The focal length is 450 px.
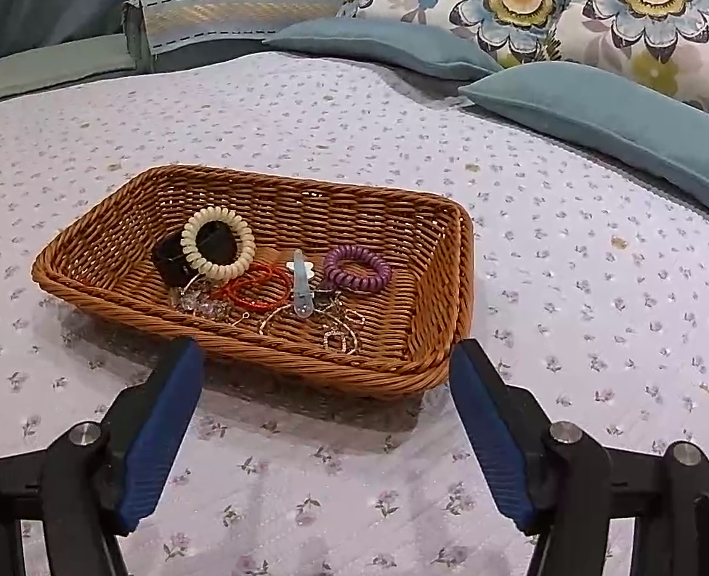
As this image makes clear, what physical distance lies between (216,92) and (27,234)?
55.0 centimetres

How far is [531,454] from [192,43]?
1.242 meters

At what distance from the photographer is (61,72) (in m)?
1.043

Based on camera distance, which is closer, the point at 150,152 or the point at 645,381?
the point at 645,381

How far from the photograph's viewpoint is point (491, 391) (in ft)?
0.321

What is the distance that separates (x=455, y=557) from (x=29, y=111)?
0.986 meters

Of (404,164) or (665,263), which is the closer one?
(665,263)

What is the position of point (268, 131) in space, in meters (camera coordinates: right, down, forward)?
(-0.127, -0.230, 0.622)

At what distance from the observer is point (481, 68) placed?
2.595ft

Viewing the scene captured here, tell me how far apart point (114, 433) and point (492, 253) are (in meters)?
0.403

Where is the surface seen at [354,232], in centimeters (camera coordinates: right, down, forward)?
(0.0, -4.5, 36.0)

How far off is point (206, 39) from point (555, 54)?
887mm

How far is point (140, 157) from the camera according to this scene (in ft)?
1.714

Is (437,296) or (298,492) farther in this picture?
(437,296)

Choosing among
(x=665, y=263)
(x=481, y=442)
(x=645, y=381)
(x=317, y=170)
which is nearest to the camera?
(x=481, y=442)

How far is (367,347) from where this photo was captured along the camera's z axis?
28.6 centimetres

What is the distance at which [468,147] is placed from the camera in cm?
61.6

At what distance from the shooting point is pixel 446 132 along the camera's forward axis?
25.74 inches

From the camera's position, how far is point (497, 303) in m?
0.341

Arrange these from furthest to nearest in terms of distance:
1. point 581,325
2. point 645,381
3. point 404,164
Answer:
1. point 404,164
2. point 581,325
3. point 645,381

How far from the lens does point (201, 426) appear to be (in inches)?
9.40

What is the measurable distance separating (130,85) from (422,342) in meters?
0.915

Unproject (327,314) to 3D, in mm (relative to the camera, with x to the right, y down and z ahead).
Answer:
(-18, 17, 296)
